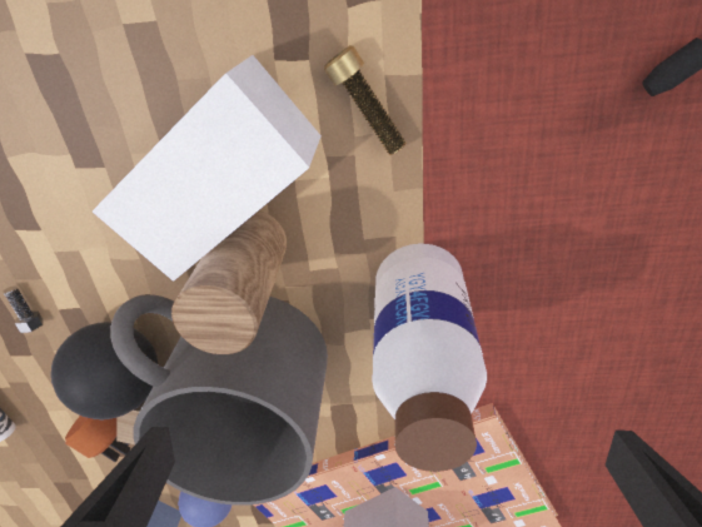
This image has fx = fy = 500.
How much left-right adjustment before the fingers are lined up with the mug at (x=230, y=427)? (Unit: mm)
86 millimeters to the left

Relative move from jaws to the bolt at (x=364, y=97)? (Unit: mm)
4 millimeters to the left, 70 millimeters up, 139 millimeters forward

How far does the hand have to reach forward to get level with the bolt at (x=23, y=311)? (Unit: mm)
172 millimeters

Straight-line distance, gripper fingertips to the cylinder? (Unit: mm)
108 millimeters

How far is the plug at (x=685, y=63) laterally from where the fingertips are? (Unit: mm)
125 millimeters to the right

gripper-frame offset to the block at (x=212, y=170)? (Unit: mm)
67 millimeters to the left, 44 millimeters up, 113 millimeters forward

